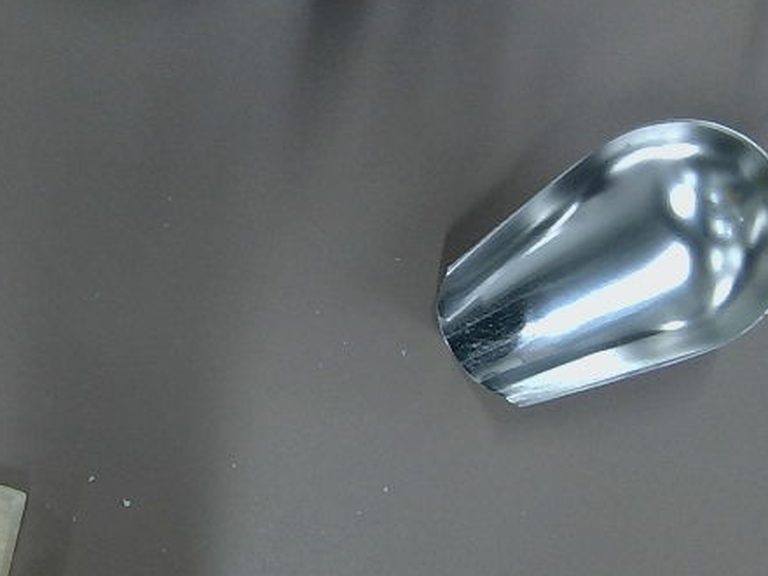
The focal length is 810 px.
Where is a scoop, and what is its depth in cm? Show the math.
Location: (618, 269)
Edges: (640, 127), (713, 347)
Apparent size = √((713 − 640)² + (347 − 127)²) = 232 px
Actual size ≈ 9.9 cm
Depth = focal length × actual size ÷ apparent size = 810 × 9.9 ÷ 232 = 34.6 cm
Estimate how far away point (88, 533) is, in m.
0.368
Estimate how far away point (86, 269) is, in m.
0.362
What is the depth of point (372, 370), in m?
0.368
